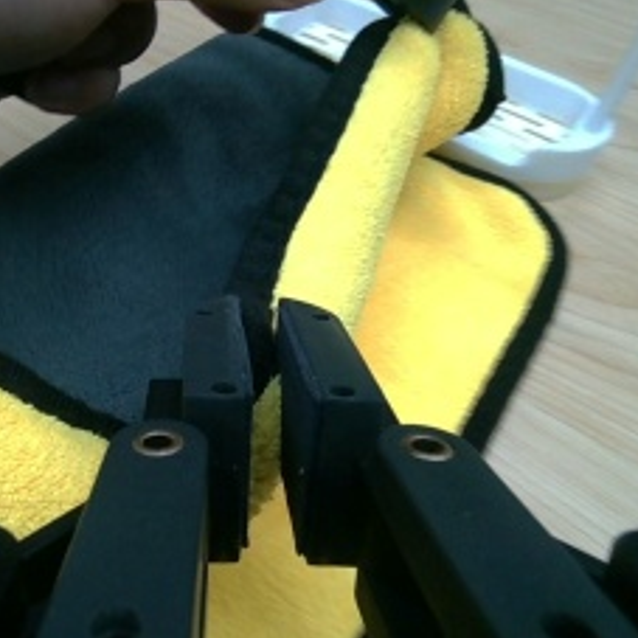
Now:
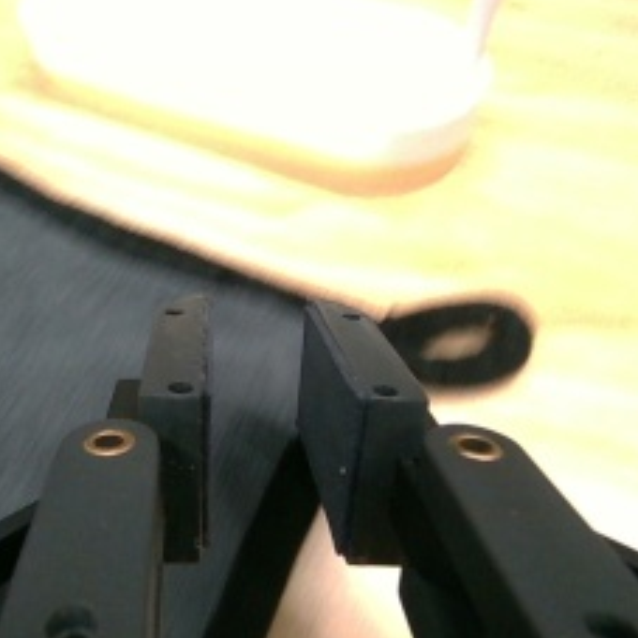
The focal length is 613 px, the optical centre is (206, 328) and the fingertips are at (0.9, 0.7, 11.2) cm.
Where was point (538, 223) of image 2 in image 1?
[630, 241]
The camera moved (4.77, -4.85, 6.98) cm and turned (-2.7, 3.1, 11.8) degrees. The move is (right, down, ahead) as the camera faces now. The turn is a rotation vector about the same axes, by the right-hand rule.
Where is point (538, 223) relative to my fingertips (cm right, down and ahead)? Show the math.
In image 1: (630, 241)
Lens distortion: small
With the camera's turn undone = (630, 241) rotated by (2.7, -3.1, -11.8) degrees = (559, 135)
Shift in y = 135 − 223 = -88 px
Pixels from centre = 135 − 328 = -193 px
Depth = (focal length × move down − pixels from centre × move ahead) ÷ shift = (613 × (-4.85) − (-193) × 6.98) ÷ (-88) = (-2973.05 − (-1347.14)) ÷ (-88) = -1625.91 ÷ (-88) = 18.5 cm
Right of the camera = (x − centre x) × depth ÷ focal length = (538 − 206) × 18.5 ÷ 613 = 10.0 cm
Down from the camera = (y − centre y) × depth ÷ focal length = (223 − 328) × 18.5 ÷ 613 = -3.2 cm
From the fingertips = (right, down, depth) − fingertips = (10.0, -3.2, 18.5) − (0.9, 0.7, 11.2) = (9.1, -3.9, 7.3) cm
Would the fingertips close on that exact spot? no
